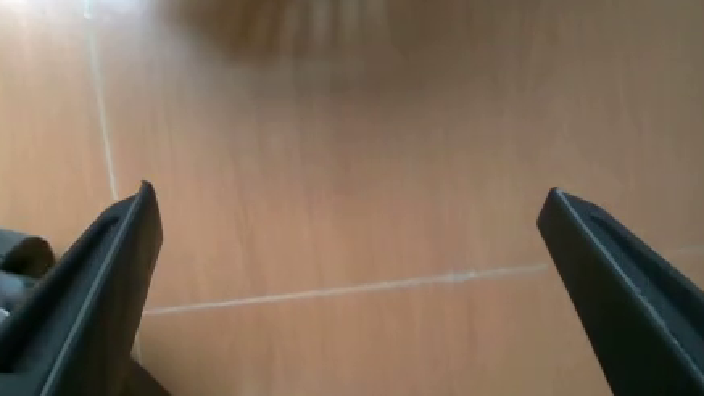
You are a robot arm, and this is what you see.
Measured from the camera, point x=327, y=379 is 641 millimeters away.
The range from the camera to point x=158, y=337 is 629 millimeters.
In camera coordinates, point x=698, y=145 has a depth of 644 millimeters.
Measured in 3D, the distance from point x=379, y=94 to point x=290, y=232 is 196 millimeters.
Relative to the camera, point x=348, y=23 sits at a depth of 624 millimeters.
